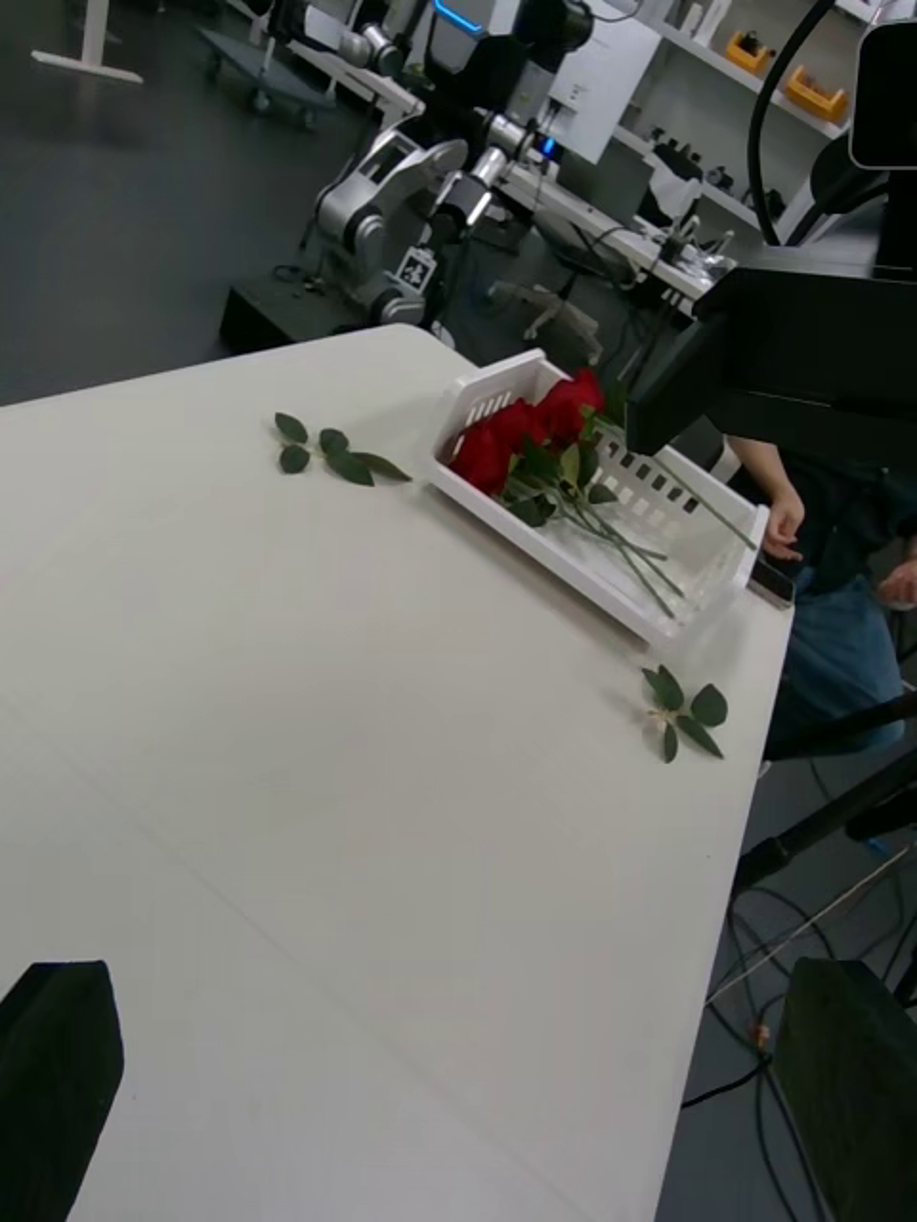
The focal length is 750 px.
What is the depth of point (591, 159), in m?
2.701
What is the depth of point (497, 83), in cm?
193.4
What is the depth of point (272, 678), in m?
0.556
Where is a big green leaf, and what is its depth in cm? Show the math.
Position in the image: (663, 684)
Opposite edges: (657, 671), (676, 709)
Apparent size = sqrt((676 - 657)**2 + (709 - 671)**2) = 42 px
Actual size ~ 4.1 cm
Distance from the camera = focal length * actual size / apparent size = 750 * 4.1 / 42 = 73.2 cm
